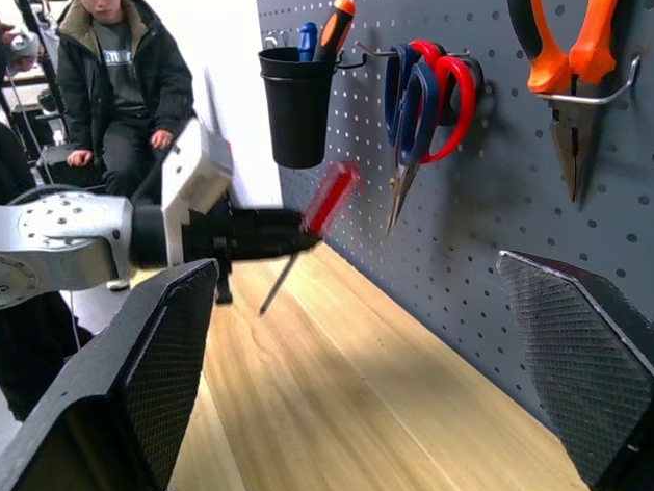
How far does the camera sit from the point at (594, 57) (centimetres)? 21.7 cm.
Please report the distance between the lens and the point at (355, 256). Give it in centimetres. I'd say 62.2 cm.
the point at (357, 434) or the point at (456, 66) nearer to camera Looks like the point at (456, 66).
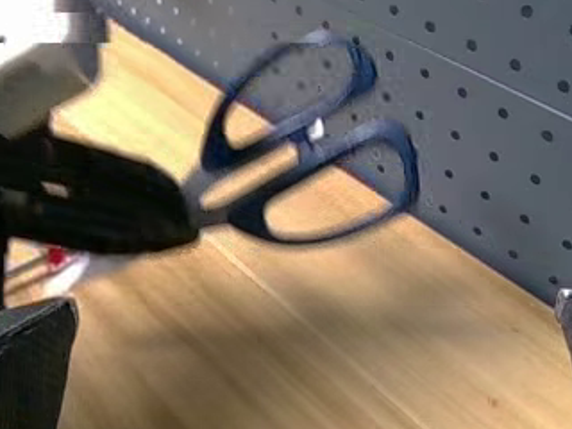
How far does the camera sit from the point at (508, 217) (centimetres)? 39.8 cm.
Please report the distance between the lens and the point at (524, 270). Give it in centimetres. I'd say 40.7 cm.
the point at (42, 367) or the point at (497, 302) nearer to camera Looks like the point at (42, 367).
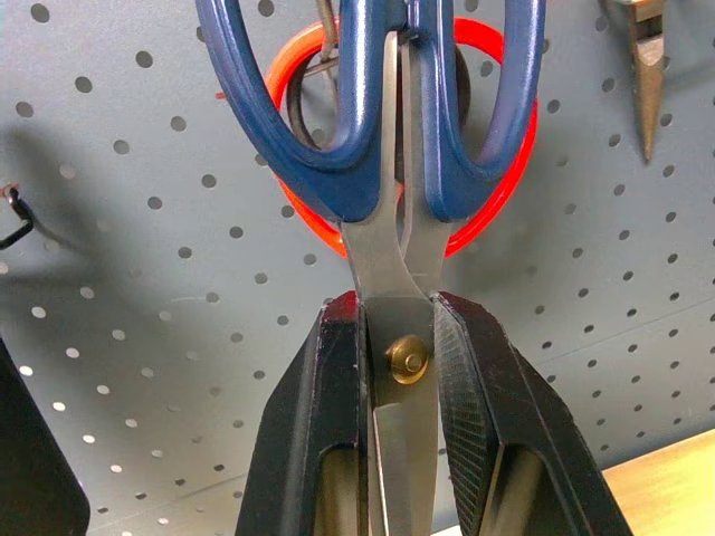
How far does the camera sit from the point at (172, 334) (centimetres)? 23.7 cm.
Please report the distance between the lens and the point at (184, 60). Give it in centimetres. I'd say 18.3 cm.
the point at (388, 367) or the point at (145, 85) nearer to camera Looks like the point at (388, 367).
